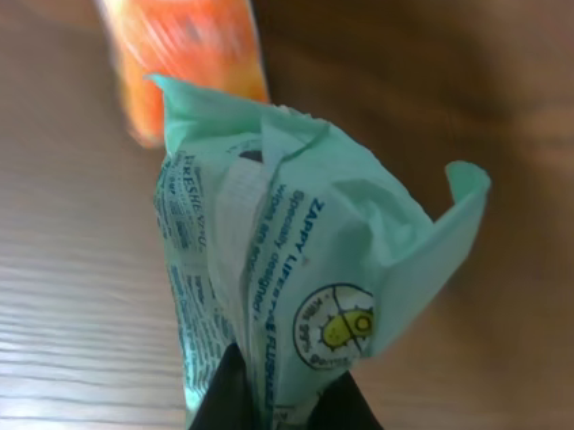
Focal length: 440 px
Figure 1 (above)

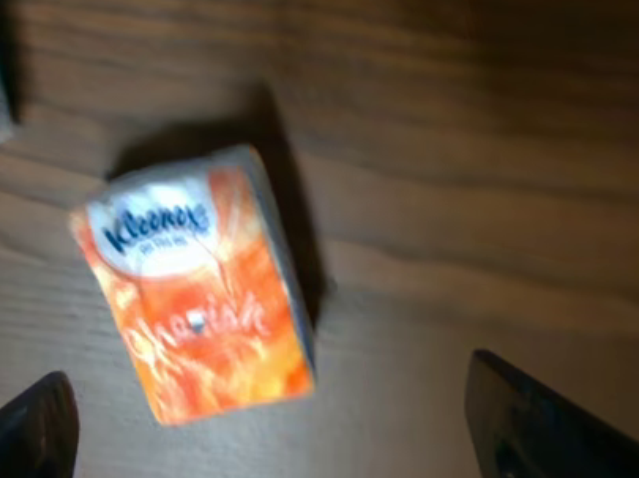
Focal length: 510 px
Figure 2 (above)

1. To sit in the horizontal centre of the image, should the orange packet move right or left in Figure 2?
Right.
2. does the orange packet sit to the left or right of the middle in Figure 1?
Left.
